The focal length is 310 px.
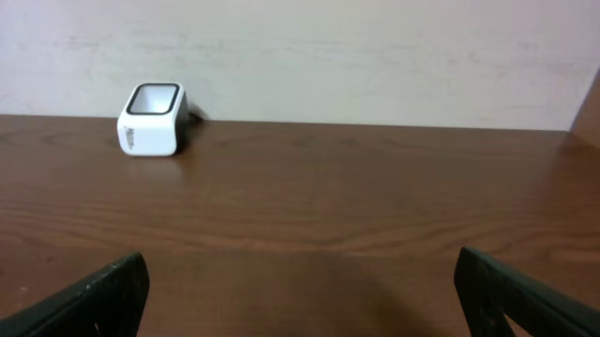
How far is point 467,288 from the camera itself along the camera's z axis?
0.089 m

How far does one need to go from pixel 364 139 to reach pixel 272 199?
239 mm

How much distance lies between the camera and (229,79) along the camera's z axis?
0.571 metres

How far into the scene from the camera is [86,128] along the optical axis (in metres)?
0.567

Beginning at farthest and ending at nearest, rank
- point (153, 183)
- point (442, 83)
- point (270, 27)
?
point (442, 83)
point (270, 27)
point (153, 183)

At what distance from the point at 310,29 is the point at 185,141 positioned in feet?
0.958

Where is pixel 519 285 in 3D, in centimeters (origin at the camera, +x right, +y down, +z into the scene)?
(5.1, 2.7, 6.9)

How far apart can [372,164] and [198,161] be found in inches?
10.83

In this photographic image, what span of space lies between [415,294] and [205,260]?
208 millimetres

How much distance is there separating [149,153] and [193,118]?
0.534 feet

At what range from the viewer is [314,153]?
51.1cm

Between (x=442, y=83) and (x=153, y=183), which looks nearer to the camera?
(x=153, y=183)

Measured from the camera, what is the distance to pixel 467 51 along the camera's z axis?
53.4cm

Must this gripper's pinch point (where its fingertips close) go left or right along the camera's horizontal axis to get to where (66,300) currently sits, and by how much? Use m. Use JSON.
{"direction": "left", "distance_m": 0.052}

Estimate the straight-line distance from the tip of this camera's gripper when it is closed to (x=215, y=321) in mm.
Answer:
200

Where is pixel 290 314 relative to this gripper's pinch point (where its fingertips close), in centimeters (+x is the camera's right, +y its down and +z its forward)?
(-0.6, 9.3, 16.9)

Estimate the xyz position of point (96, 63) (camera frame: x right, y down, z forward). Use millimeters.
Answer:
(-379, -196, 568)

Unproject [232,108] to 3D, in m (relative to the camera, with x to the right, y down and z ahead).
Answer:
(-0.127, -0.117, 0.602)

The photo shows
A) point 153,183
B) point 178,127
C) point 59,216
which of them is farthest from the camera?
point 178,127

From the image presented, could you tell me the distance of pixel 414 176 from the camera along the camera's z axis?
1.497 feet

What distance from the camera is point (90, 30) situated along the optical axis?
0.538 m

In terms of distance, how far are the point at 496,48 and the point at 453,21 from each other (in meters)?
0.098

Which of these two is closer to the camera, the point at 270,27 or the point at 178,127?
the point at 178,127

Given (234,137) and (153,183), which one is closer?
(153,183)

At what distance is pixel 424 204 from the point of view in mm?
399

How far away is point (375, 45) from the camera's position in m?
0.531

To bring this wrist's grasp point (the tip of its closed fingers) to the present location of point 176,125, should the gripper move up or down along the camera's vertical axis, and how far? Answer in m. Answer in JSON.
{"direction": "up", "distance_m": 0.098}
